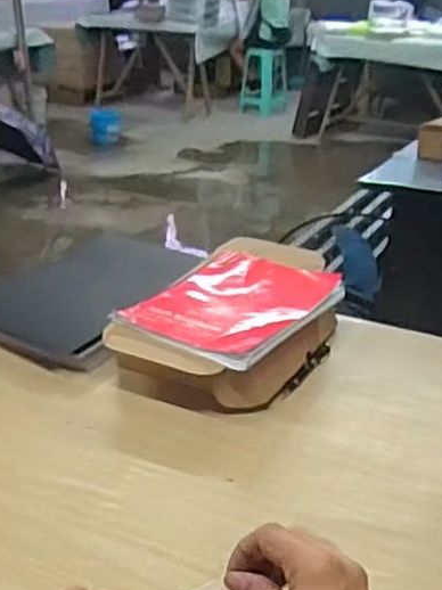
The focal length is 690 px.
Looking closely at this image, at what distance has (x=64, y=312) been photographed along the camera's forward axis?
1.342m

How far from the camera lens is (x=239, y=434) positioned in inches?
34.04

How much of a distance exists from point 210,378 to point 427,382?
0.327m

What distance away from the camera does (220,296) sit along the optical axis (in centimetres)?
106.7

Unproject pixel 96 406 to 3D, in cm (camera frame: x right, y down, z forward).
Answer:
(-16.5, 14.7, 91.2)

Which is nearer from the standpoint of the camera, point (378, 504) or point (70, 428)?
point (378, 504)

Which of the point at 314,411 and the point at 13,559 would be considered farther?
the point at 314,411

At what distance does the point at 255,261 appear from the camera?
1172 millimetres

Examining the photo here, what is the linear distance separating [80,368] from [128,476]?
29.1cm

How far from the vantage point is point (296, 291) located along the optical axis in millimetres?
1072

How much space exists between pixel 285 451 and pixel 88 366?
34.9 cm

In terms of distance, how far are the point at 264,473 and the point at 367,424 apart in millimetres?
175

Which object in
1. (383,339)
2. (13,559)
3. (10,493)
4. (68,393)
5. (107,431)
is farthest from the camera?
(383,339)

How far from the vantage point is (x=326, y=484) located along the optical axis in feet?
2.547

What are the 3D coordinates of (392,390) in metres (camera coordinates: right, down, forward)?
(0.242, 0.134, 0.961)

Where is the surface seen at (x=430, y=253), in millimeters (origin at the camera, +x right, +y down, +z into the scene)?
(797, -154, 2662)

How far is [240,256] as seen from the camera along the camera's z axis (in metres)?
1.189

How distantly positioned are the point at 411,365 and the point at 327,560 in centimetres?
70.7

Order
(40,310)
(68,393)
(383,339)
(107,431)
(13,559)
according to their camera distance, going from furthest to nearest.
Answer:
(40,310)
(383,339)
(68,393)
(107,431)
(13,559)

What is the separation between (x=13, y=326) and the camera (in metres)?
1.295

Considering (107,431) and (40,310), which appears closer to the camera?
(107,431)

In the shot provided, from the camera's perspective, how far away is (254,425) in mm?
887

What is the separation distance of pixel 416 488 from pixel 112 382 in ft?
1.513
